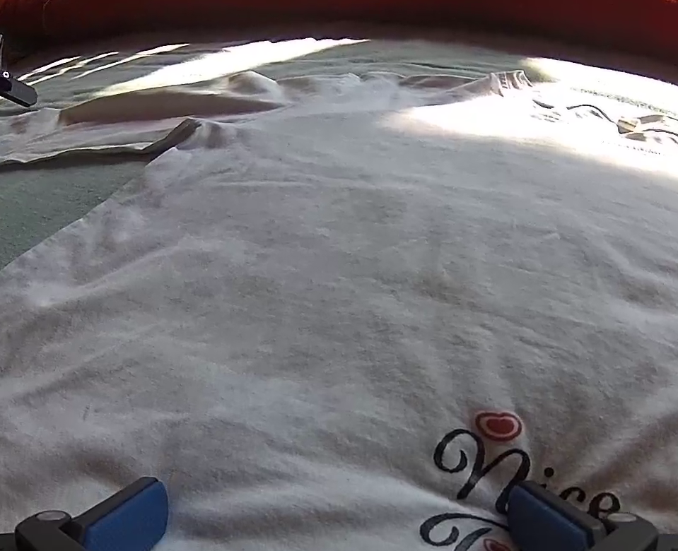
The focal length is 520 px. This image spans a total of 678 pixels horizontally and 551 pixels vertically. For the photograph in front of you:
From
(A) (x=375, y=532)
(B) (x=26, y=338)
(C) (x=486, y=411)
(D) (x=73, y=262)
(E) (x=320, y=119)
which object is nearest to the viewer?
(A) (x=375, y=532)

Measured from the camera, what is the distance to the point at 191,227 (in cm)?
25.5

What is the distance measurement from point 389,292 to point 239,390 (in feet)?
0.228

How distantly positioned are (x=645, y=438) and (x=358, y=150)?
22.0 centimetres

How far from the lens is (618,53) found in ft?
1.819

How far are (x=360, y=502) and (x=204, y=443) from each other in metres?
0.053

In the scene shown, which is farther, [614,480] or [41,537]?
[614,480]

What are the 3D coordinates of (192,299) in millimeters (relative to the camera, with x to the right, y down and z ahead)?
(-60, 9, 211)

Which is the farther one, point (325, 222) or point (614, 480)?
point (325, 222)

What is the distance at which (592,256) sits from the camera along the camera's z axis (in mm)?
213

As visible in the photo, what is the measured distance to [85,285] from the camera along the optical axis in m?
0.228

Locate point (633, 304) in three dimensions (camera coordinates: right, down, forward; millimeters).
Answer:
(118, 8, 189)

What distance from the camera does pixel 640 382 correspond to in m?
0.157

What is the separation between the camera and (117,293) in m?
0.216

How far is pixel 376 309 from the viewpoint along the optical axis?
0.644ft

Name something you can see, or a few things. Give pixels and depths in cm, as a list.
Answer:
- white shirt (394,275): 21.1 cm

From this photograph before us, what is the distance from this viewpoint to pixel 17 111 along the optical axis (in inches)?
21.25

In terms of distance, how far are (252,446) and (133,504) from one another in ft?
0.173
